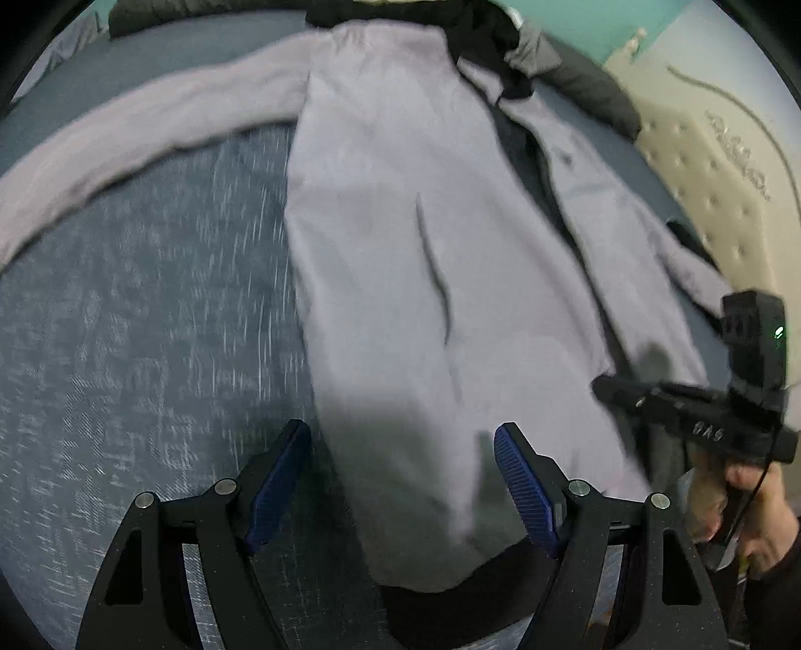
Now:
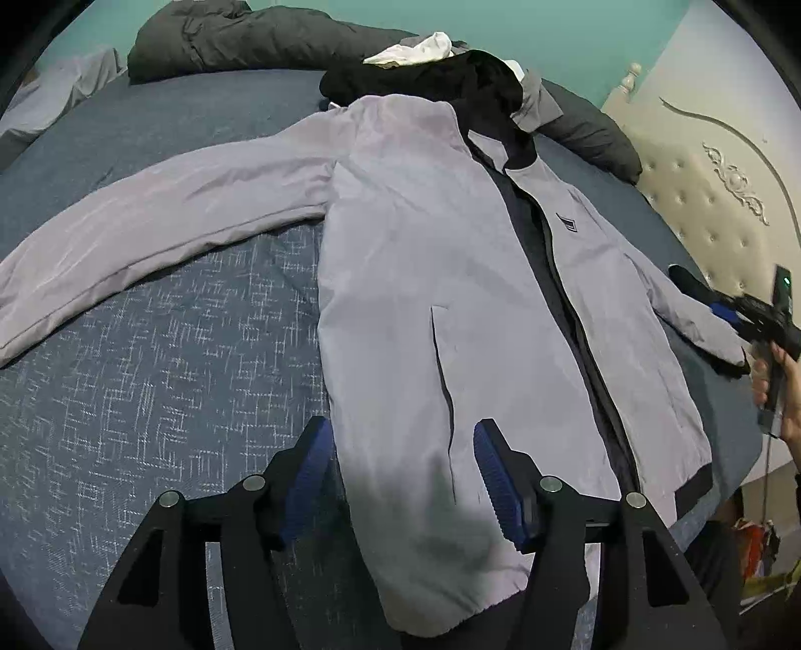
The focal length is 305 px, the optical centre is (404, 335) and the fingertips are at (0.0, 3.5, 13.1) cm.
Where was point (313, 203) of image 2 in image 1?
[286, 107]
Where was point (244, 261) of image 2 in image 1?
[210, 162]
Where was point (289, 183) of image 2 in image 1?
[262, 91]
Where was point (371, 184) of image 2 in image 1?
[350, 94]
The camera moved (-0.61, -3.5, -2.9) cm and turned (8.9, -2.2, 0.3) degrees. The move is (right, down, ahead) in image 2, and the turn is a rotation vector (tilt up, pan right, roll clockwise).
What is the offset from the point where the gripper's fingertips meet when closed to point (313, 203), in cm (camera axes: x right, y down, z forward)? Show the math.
Same point in image 1: (286, 107)
Lens distortion: too large to triangulate
Depth ≈ 23.6 cm
Right of the camera ≈ -7.8 cm
Down from the camera ≈ -11.3 cm
Offset = (right, down, depth) - fingertips = (-7.8, -11.3, 23.6) - (0.0, 3.5, 13.1) = (-7.8, -14.8, 10.5) cm
Is that point where the fingertips would close? no
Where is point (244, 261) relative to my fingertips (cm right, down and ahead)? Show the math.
Same point in image 1: (210, 162)
Lens distortion: too large to triangulate
Depth ≈ 20.3 cm
Right of the camera ≈ -12.1 cm
Down from the camera ≈ -5.6 cm
Offset = (right, down, depth) - fingertips = (-12.1, -5.6, 20.3) - (0.0, 3.5, 13.1) = (-12.1, -9.1, 7.2) cm
Is that point where the fingertips would close? no
